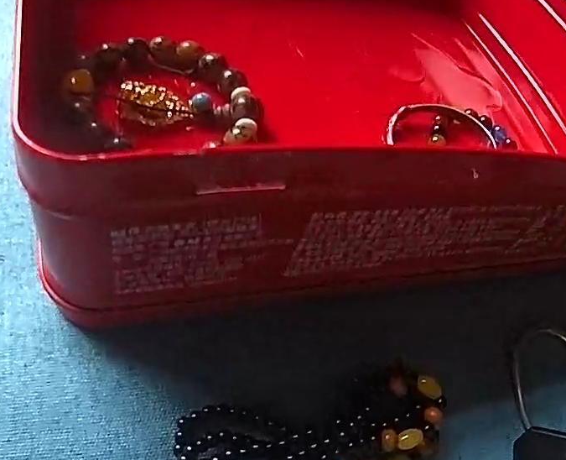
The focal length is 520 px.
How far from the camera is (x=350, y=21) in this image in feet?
0.849

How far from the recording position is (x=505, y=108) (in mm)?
255

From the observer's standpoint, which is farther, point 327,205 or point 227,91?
point 227,91

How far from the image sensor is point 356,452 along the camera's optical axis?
0.403ft

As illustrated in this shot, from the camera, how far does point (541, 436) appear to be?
0.127 meters

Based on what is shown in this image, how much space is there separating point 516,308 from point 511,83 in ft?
0.499

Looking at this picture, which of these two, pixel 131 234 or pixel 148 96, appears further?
pixel 148 96

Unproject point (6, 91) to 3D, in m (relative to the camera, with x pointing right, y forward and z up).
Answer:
(-0.103, 0.175, 0.059)

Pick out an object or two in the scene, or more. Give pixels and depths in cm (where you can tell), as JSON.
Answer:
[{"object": "red tin", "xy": [325, 250], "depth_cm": 12.8}, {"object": "brown bead bracelet", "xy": [162, 91]}, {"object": "silver bangle", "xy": [552, 376]}]

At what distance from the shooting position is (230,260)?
0.119 meters

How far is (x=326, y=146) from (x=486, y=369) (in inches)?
4.21

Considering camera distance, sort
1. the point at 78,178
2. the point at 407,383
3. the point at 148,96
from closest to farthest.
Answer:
the point at 78,178 → the point at 407,383 → the point at 148,96

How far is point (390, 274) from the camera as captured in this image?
14.9 centimetres

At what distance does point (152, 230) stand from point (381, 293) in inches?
3.47

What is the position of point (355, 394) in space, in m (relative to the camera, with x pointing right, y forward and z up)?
(0.021, 0.133, -0.043)

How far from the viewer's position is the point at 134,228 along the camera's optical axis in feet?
0.323

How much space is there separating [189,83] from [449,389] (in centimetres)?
14.2

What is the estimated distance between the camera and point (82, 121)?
0.161 metres
